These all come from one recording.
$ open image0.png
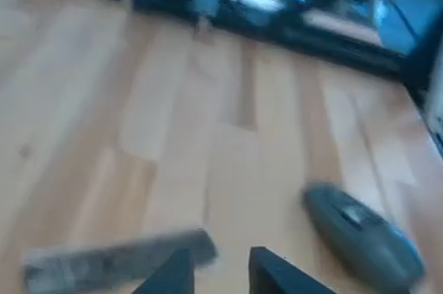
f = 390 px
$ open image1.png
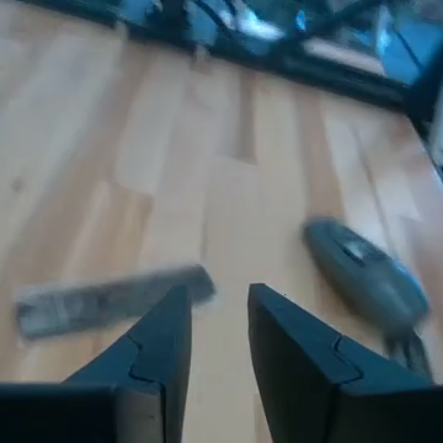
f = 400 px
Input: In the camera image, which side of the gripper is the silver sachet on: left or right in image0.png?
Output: Left.
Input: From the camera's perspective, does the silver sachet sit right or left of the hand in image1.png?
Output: Left.
